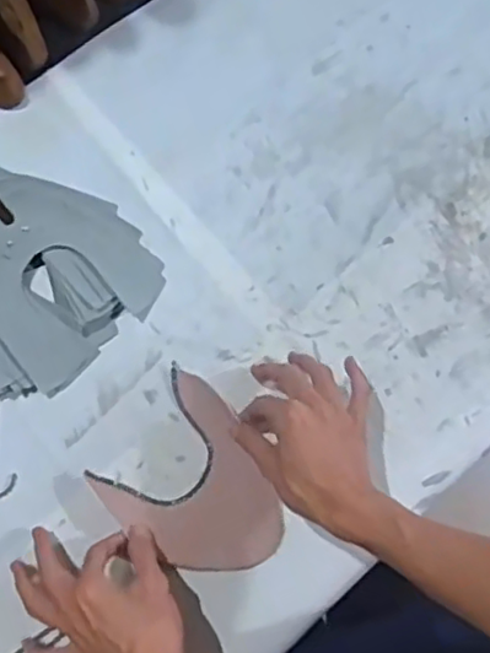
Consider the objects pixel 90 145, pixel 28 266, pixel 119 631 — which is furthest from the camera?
pixel 90 145

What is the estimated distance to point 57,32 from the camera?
0.767m

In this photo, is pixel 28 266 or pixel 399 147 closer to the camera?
pixel 28 266

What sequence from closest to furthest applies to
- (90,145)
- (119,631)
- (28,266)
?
(119,631) < (28,266) < (90,145)

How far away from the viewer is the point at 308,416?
0.596 metres

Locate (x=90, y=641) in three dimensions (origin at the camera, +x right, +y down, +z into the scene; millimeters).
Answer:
(-115, 233, 550)

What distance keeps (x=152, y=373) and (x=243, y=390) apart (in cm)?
8.7

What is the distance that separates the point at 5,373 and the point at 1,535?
0.467ft

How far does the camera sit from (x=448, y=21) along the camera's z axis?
821mm

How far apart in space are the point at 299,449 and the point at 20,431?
0.858 feet

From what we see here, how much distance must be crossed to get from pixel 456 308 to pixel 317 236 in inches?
6.02

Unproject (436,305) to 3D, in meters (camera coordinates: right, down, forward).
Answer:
(0.187, -0.022, 0.728)

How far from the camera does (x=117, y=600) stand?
54.7 cm

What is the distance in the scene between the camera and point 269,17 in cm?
79.1

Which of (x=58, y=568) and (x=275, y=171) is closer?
(x=58, y=568)

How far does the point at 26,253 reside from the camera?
2.167ft

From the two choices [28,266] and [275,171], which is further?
[275,171]

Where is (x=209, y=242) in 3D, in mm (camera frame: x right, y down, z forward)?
(-36, -84, 724)

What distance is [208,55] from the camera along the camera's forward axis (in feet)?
2.543

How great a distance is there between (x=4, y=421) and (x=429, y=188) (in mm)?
478

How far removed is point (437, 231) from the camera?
745mm

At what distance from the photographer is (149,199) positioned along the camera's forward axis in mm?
730

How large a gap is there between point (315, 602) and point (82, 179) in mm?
463
